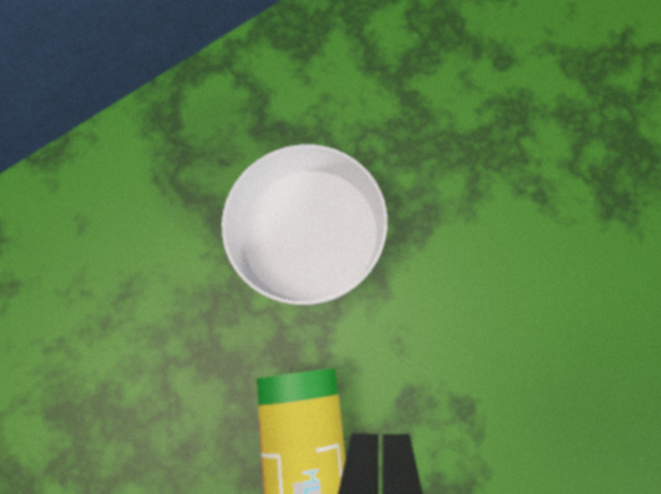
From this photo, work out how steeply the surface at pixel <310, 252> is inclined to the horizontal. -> About 0°.
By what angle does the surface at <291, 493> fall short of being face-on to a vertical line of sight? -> About 12°.
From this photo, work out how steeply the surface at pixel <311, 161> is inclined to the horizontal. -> About 81°.
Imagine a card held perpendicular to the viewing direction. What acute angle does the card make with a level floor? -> About 13°.
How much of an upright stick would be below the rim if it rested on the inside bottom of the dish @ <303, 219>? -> About 33 mm.
